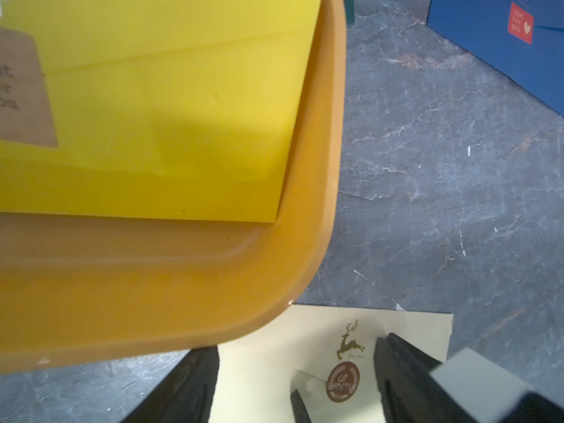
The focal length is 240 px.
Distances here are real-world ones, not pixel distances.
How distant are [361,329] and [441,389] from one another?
0.131 metres

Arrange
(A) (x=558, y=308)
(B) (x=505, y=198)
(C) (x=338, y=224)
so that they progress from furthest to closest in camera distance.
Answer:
(A) (x=558, y=308)
(B) (x=505, y=198)
(C) (x=338, y=224)

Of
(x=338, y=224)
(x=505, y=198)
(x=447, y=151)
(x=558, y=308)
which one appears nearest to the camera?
(x=338, y=224)

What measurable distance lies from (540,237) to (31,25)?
415 mm

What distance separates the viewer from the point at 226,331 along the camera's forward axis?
0.094 m

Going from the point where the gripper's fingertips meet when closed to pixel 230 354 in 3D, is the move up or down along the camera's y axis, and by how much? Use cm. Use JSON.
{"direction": "down", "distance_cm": 3.6}

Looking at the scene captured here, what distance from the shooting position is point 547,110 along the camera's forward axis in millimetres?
243

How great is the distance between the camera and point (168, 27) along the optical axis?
0.283ft

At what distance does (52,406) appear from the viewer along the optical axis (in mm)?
130

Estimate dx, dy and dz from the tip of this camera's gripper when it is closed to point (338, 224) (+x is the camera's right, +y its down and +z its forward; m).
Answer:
(0.037, -0.042, 0.079)

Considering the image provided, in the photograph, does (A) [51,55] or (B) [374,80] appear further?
(B) [374,80]

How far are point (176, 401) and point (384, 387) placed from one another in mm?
70

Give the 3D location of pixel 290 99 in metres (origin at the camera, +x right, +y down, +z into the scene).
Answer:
(0.004, -0.048, 0.108)

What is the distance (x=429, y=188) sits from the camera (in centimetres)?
19.9

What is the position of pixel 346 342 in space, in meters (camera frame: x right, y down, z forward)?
(0.050, 0.095, 0.181)

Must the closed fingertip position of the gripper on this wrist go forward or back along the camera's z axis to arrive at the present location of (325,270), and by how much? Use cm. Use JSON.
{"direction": "forward", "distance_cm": 7.8}

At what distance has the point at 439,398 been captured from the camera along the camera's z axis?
0.194 ft

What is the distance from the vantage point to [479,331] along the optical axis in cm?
22.6

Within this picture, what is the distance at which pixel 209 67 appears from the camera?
95mm

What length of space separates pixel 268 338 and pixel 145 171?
0.123 meters

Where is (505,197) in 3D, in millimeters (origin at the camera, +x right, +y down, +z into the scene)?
(228, -14, 229)

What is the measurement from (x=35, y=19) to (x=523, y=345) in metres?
0.435

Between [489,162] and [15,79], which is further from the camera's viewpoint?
[489,162]

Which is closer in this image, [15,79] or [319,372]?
[15,79]

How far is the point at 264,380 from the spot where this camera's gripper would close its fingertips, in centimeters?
9.0

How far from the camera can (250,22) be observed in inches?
3.58

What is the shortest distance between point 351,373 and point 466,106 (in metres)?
0.239
